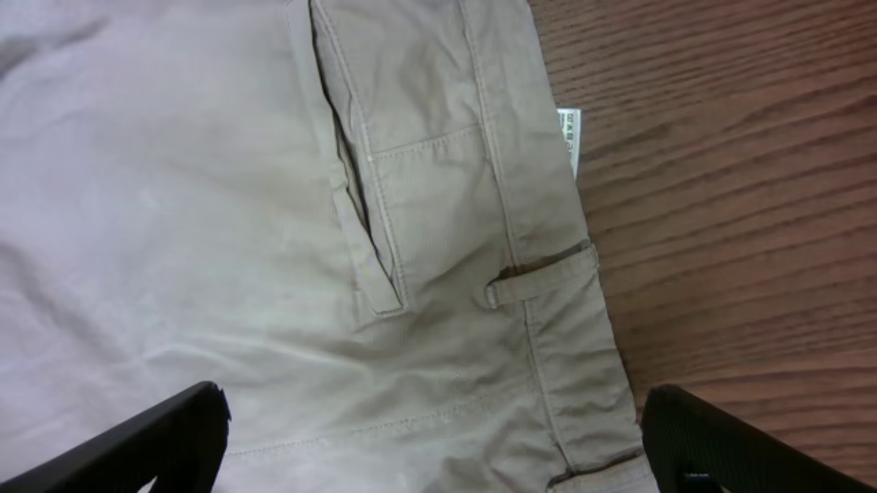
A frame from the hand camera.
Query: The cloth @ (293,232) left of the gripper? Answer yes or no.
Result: Yes.
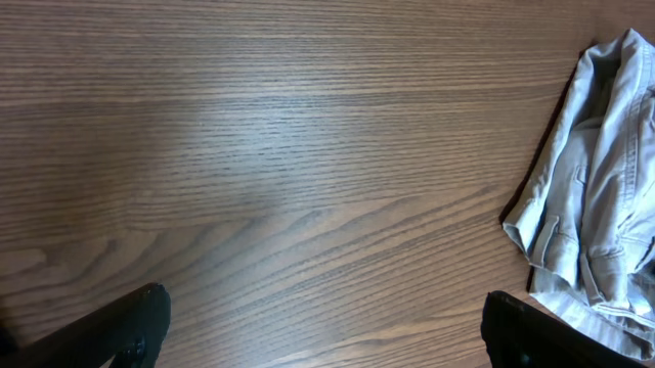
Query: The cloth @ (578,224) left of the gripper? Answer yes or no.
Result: No.
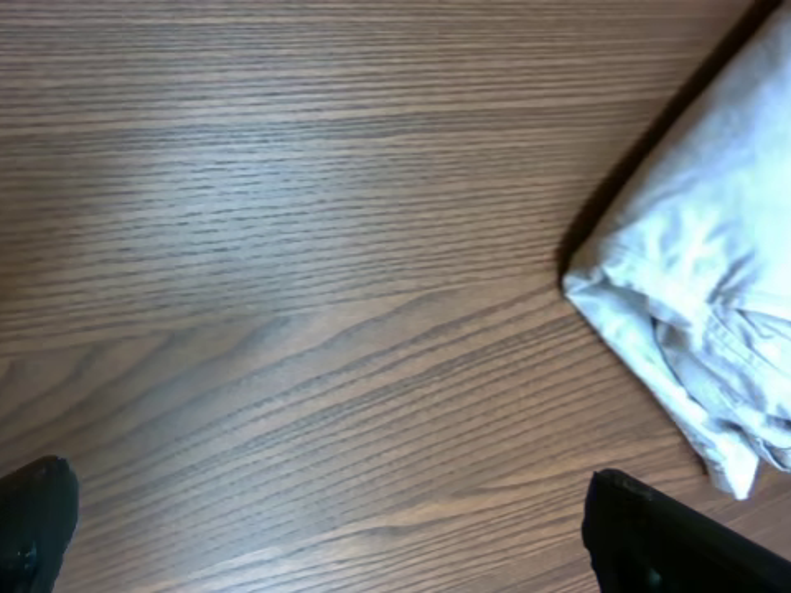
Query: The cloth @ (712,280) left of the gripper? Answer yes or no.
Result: No.
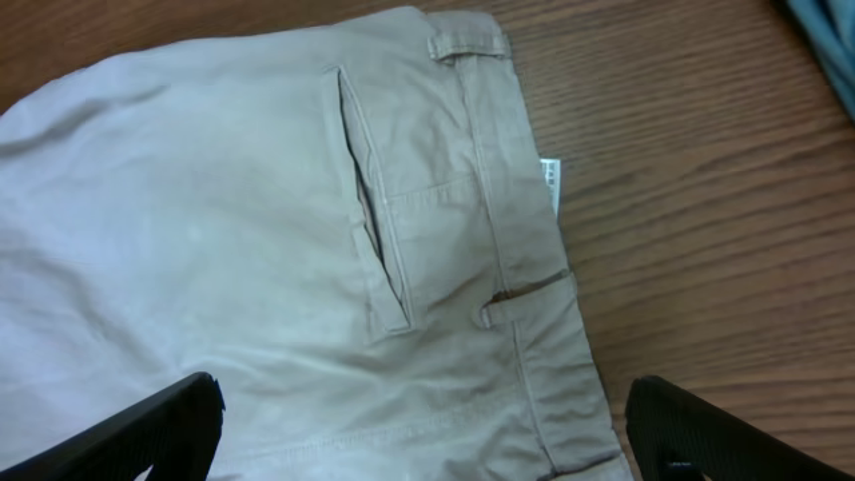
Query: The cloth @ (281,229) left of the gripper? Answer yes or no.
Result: Yes.
